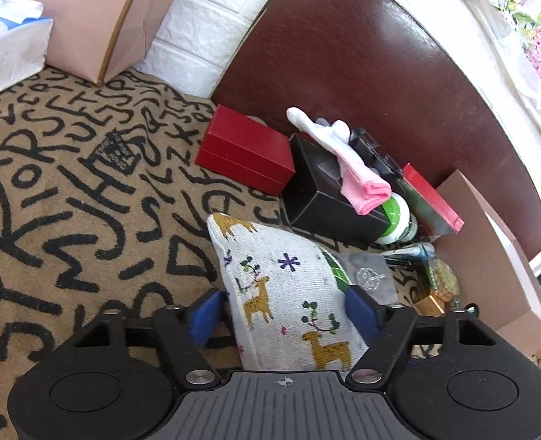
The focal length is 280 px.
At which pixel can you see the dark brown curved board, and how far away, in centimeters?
(366, 65), 31.0 centimeters

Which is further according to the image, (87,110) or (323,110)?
(323,110)

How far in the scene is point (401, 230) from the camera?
292 mm

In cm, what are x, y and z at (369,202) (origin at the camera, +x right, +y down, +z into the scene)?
(8.1, -1.4, 22.2)

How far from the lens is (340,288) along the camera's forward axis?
140 mm

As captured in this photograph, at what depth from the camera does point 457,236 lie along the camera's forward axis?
13.26 inches

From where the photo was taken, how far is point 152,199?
174mm

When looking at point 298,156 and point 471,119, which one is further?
point 471,119

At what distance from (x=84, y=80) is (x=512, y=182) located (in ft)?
2.27

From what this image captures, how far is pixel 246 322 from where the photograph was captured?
121 mm

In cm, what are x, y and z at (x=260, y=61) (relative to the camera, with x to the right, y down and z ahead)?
(-1.4, -19.9, 31.6)

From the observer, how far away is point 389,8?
25.6cm

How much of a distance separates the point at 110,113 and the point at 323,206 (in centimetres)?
21.0

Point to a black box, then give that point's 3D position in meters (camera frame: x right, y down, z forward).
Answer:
(329, 201), at (0.050, -0.016, 0.236)

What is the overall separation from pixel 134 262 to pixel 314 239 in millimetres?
162

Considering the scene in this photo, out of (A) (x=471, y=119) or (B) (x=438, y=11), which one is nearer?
(B) (x=438, y=11)

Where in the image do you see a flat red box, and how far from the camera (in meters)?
(245, 150), 0.227 meters

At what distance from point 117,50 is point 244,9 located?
16.4 centimetres

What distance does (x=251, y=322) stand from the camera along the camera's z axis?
0.12m

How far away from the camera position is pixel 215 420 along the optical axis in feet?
0.15
